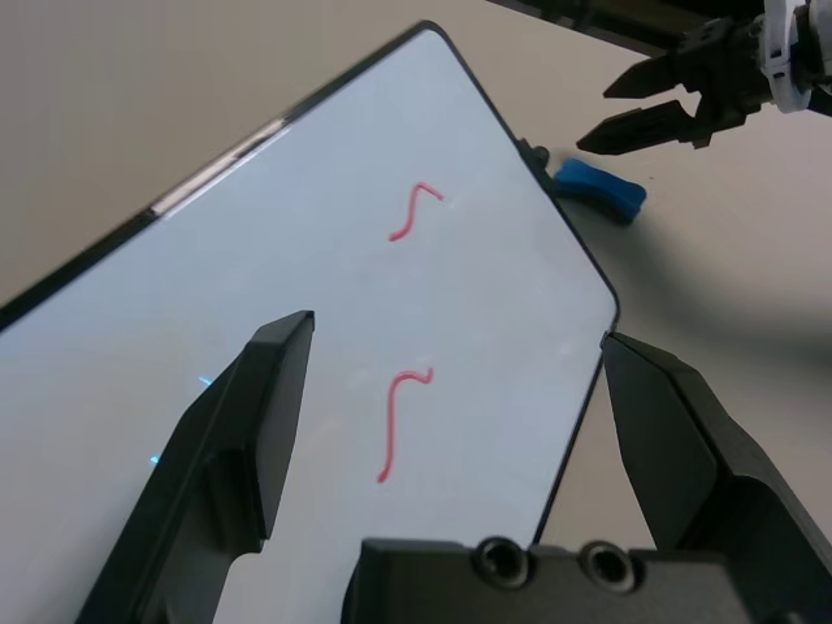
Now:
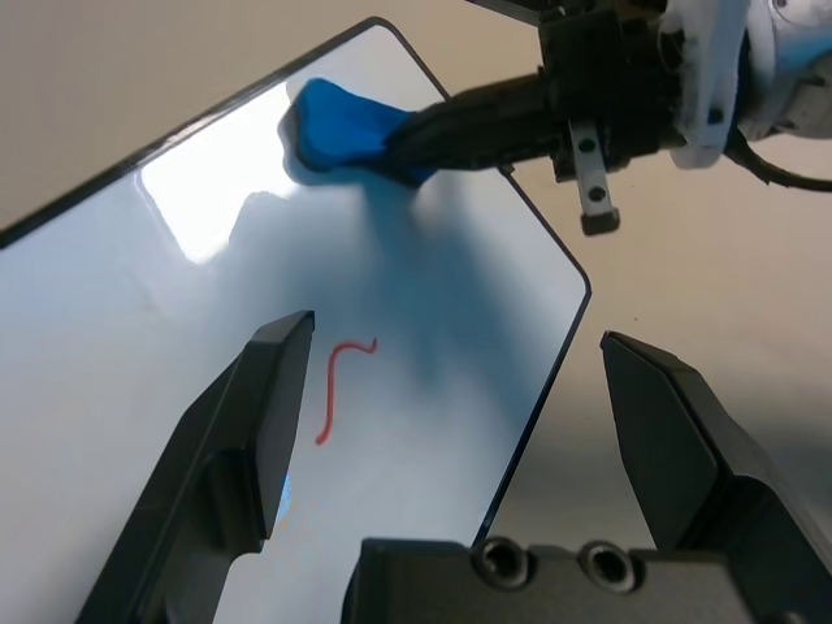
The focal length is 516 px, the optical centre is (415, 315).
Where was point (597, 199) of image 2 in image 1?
moved
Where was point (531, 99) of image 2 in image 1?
moved
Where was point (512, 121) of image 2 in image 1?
moved
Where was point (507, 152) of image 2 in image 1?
moved
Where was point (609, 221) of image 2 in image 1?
moved
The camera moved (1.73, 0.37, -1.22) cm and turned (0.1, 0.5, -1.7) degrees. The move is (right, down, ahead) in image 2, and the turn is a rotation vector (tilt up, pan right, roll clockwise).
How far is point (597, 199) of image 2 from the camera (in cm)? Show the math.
Match in image 1: it moved, so can't triangulate
Depth by eye ≈ 20.2 cm
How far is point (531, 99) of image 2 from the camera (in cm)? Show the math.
Match in image 1: it moved, so can't triangulate
Depth by eye ≈ 21.5 cm
